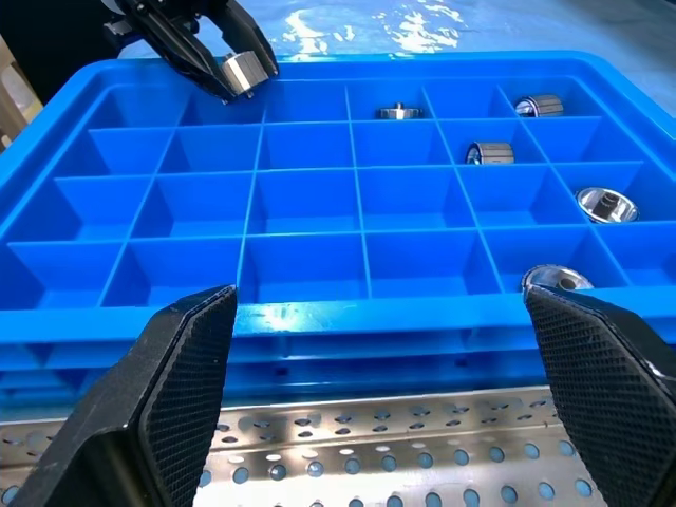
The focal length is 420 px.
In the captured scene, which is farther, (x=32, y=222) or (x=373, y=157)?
(x=373, y=157)

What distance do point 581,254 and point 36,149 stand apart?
288 mm

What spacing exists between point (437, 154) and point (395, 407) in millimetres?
167

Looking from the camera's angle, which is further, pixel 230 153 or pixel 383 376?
pixel 230 153

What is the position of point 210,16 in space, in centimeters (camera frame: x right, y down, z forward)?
(-8.3, -16.2, 27.8)

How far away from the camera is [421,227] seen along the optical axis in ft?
0.80

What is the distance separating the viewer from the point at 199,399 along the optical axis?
0.246 ft

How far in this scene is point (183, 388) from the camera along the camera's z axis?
6.8 cm

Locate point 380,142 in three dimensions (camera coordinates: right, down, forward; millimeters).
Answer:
(31, -73, 269)

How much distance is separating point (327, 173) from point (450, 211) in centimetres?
7.3

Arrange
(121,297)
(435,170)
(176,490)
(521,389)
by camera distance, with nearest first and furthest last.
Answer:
(176,490), (521,389), (121,297), (435,170)

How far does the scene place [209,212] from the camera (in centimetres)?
24.1

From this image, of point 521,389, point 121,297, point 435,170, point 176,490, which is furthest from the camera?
point 435,170

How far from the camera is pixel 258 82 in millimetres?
260

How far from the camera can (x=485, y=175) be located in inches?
9.27

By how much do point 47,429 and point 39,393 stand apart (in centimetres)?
2.1

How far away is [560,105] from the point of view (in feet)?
0.93

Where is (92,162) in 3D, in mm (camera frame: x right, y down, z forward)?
(-152, -59, 258)

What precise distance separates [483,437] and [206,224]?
7.12 inches

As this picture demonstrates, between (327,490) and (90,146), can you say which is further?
(90,146)

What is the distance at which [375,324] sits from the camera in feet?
0.47

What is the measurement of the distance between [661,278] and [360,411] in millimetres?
181

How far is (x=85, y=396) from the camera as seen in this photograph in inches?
2.37
